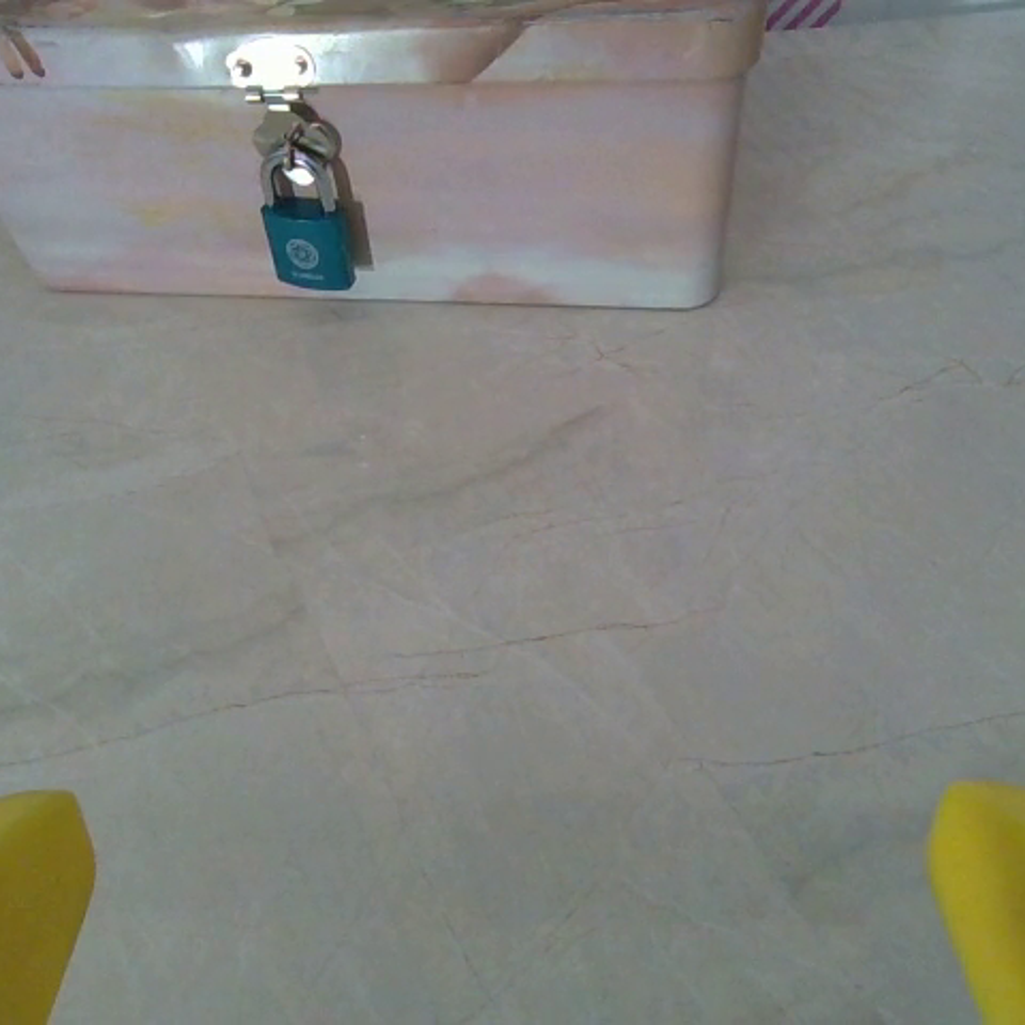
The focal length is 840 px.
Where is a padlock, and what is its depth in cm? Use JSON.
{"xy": [306, 225], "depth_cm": 24.2}
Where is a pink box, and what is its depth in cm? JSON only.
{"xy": [539, 150], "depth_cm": 22.3}
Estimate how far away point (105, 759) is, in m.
0.178
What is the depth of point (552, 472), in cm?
21.9
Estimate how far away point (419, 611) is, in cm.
19.5
